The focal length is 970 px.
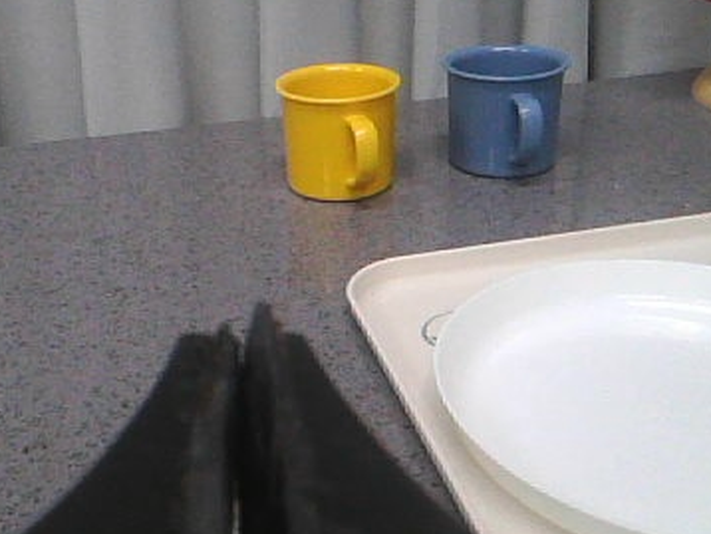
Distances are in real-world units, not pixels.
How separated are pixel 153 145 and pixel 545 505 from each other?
18.28 inches

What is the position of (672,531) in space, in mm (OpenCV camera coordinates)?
(103, 86, 348)

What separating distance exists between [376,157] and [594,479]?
0.269 m

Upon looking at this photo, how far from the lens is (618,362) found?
440 mm

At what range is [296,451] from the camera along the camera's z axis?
0.091m

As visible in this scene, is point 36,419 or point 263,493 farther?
point 36,419

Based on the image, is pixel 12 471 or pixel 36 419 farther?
pixel 36 419

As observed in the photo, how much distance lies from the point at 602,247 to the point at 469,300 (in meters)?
0.119

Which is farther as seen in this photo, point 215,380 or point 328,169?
point 328,169

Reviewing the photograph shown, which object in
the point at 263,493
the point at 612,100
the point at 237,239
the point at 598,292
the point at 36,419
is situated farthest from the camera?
the point at 612,100

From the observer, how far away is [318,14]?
748 millimetres

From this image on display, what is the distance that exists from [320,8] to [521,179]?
8.78 inches

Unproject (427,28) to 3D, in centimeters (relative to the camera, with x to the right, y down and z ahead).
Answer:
(5.8, -18.9, 77.0)

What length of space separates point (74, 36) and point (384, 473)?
0.684 m

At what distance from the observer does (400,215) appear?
591 millimetres

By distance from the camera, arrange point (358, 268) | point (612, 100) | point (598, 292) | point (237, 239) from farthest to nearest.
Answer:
point (612, 100) > point (237, 239) > point (358, 268) > point (598, 292)

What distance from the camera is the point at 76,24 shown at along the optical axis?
27.71 inches

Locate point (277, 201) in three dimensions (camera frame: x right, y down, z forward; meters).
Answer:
(-0.049, -0.041, 0.614)

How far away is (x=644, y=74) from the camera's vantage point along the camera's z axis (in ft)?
2.767

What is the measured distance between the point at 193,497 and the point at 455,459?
0.307 m

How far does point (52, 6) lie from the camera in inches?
27.47

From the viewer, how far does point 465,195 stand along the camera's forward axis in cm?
61.8

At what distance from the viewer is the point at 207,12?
2.414 feet
